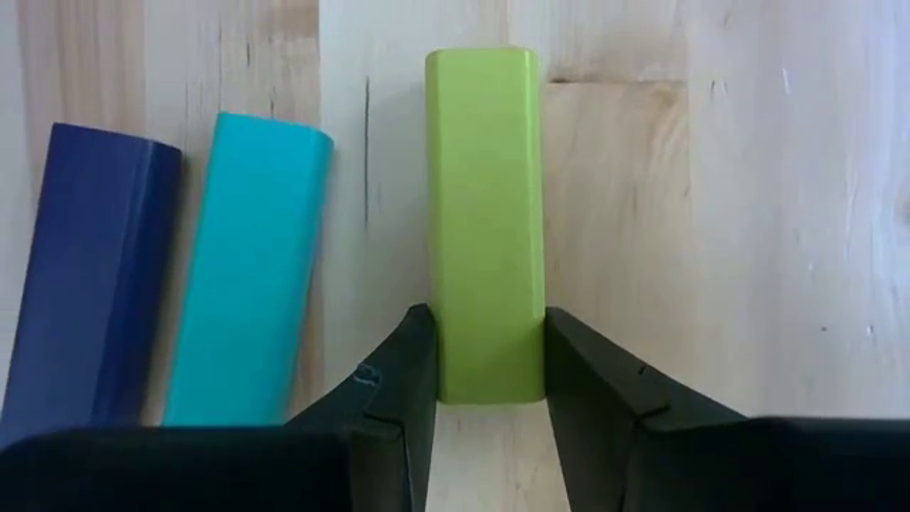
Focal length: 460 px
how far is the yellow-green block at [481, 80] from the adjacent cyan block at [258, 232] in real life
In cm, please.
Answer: 5.5 cm
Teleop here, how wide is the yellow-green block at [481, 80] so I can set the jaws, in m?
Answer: 0.022 m
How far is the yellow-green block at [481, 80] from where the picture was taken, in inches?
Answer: 3.6 in
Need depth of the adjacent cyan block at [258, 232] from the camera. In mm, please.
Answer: 94 mm
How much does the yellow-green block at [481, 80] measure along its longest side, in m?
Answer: 0.070 m
